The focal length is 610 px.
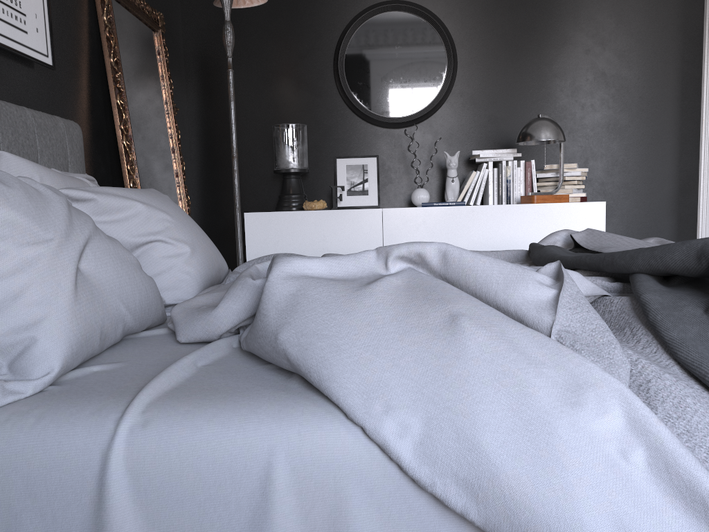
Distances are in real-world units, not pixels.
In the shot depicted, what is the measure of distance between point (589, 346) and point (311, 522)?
535 millimetres

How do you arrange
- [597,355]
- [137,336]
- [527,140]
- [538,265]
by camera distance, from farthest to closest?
[527,140] → [538,265] → [137,336] → [597,355]

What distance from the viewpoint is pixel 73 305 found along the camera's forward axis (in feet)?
3.94

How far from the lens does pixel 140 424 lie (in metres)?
0.99

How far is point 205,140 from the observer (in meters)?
4.71

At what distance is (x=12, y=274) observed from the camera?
1162mm

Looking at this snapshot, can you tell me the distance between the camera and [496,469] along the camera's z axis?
881mm

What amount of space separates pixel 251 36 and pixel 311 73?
1.73ft

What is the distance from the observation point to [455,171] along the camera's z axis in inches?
172

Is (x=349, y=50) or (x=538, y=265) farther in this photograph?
(x=349, y=50)

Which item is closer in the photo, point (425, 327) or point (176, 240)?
point (425, 327)

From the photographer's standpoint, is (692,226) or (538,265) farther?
(692,226)

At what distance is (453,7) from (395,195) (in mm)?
1441

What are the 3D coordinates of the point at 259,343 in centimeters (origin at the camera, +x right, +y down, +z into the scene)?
(-18, 13, 118)

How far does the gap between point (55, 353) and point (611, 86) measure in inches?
178

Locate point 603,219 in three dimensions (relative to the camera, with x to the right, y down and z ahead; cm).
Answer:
(164, -39, 405)

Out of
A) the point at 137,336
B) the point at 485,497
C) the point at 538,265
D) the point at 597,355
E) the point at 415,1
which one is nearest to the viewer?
the point at 485,497

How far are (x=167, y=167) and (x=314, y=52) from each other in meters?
1.53

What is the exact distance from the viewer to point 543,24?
4546mm

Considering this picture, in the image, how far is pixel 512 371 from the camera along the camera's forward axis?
37.7 inches

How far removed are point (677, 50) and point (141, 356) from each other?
4.67 metres

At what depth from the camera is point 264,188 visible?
15.5ft

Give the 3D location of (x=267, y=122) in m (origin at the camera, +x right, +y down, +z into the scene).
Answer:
(-0.66, -1.18, 4.68)
